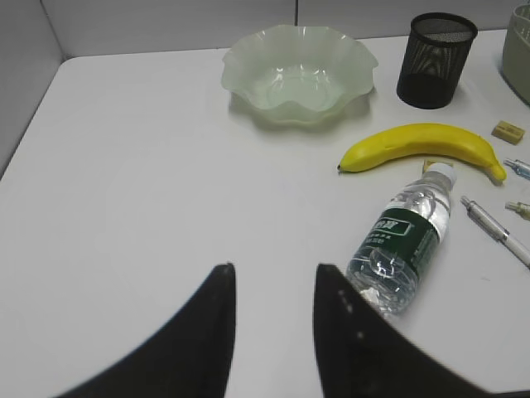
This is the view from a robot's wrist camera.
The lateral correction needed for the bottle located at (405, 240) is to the right.
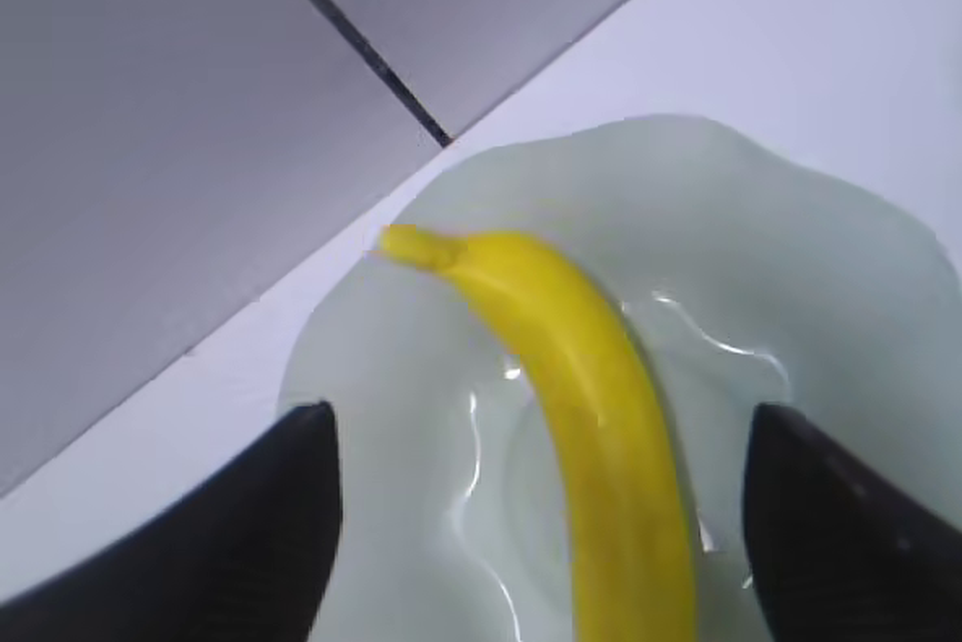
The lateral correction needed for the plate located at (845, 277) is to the right.
